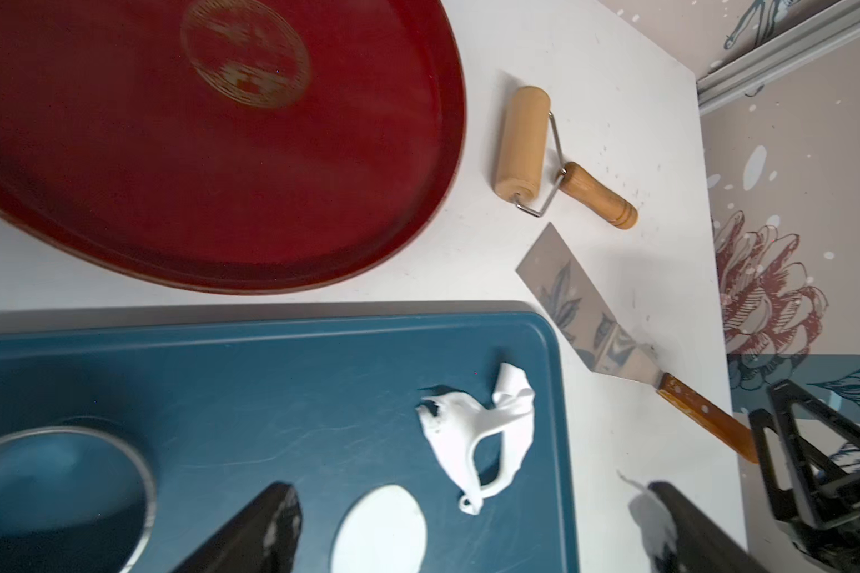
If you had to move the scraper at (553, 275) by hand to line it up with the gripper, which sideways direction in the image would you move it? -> left
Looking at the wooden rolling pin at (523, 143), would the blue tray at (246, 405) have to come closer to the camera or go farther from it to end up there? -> farther
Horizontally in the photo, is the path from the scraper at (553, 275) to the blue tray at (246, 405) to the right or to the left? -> left
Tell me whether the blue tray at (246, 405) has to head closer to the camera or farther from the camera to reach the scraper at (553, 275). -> farther
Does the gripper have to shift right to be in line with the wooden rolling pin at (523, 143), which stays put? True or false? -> true
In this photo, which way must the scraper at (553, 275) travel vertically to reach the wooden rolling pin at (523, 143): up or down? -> up
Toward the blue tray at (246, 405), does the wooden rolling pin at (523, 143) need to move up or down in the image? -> down
